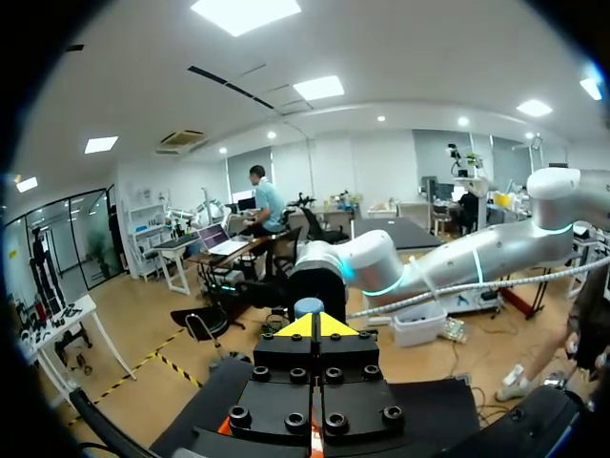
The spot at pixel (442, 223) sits 3.5 m from the camera.
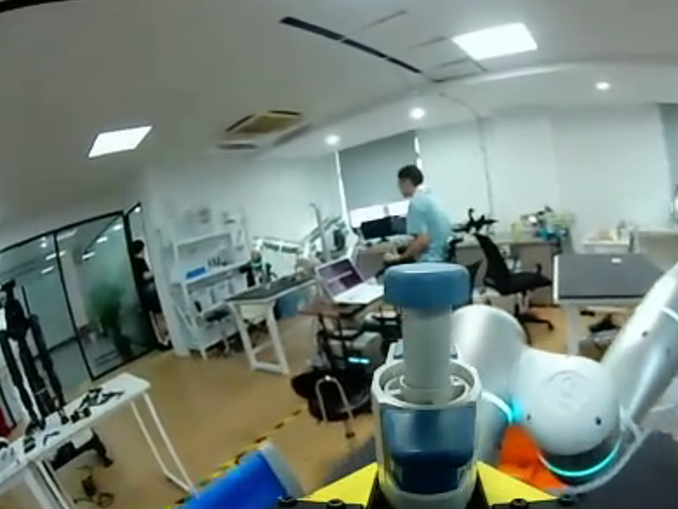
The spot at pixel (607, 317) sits 2.2 m from the camera.
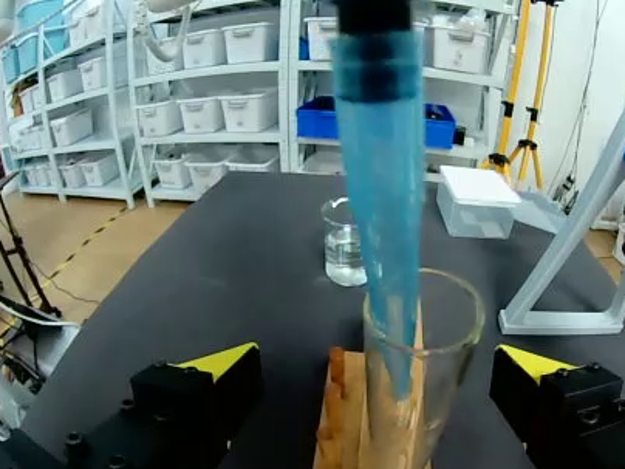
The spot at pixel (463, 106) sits 1.9 m from the camera.
